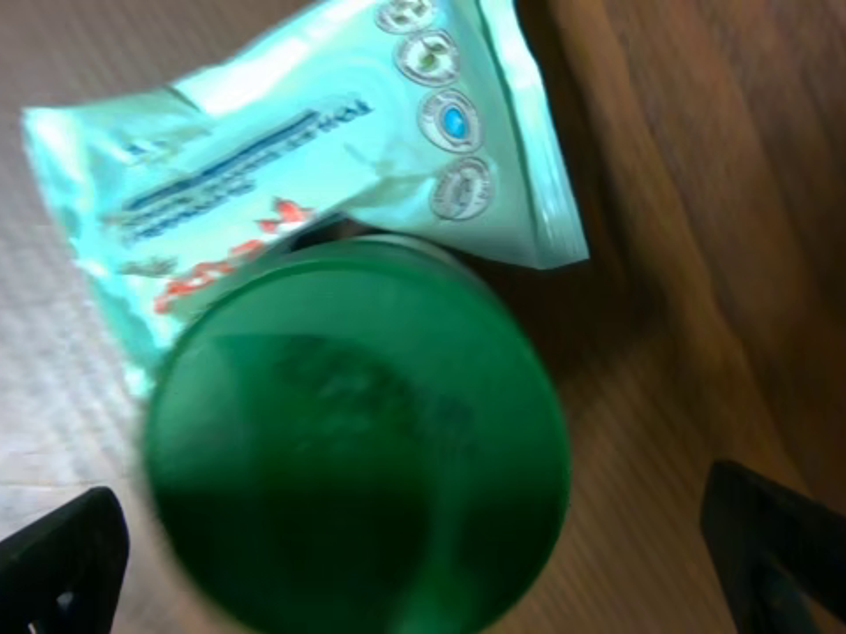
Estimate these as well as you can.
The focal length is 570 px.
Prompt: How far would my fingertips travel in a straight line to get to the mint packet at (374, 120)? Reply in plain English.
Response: Something like 8.4 centimetres.

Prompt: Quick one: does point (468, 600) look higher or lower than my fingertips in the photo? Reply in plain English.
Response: Point (468, 600) is lower in the photo.

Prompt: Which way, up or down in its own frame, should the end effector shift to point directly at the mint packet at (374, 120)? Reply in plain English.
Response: You'd move up.

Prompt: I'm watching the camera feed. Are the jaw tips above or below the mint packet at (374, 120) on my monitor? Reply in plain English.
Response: The jaw tips appear below the mint packet at (374, 120) in the picture.

